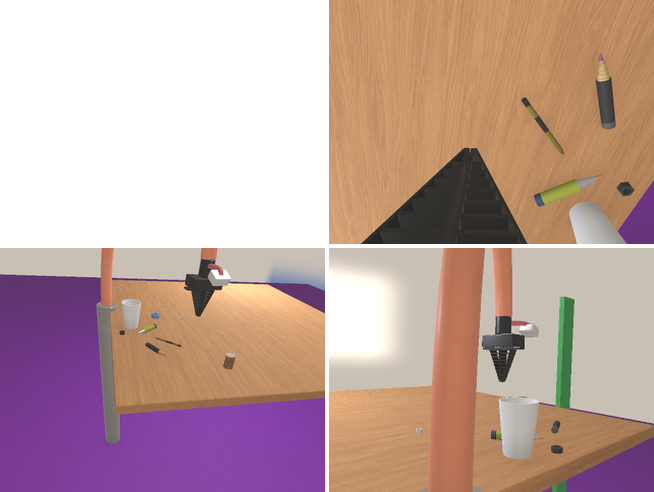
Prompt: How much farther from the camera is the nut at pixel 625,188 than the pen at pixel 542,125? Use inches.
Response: 1.7

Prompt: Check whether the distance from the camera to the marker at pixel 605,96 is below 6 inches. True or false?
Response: false

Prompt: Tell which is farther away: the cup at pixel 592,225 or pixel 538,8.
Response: cup at pixel 592,225

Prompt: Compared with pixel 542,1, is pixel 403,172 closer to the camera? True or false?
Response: false

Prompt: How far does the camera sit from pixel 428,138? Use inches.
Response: 11.2

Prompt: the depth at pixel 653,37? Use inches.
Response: 8.8

